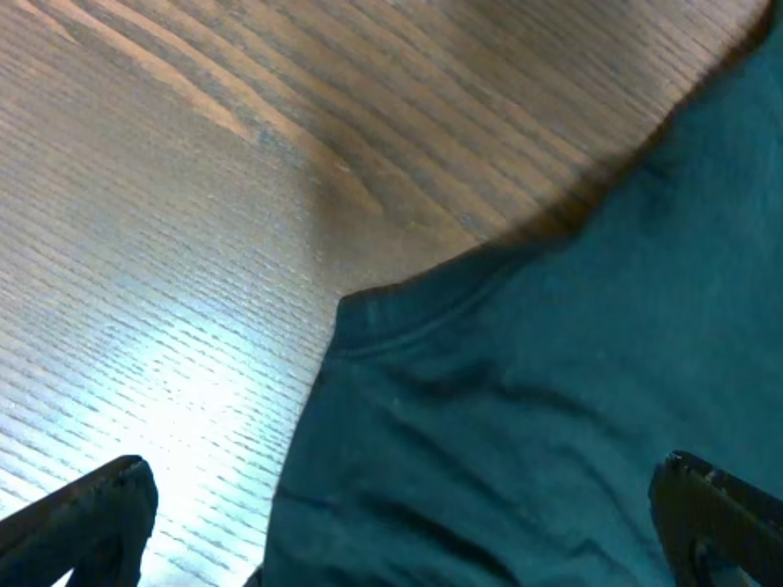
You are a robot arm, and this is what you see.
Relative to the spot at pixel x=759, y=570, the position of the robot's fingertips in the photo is higher.
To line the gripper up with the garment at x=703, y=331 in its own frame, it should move 14.5 cm right and 5.6 cm down.
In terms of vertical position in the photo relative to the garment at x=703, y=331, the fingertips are further down.
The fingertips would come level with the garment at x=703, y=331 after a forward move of 15.0 cm.
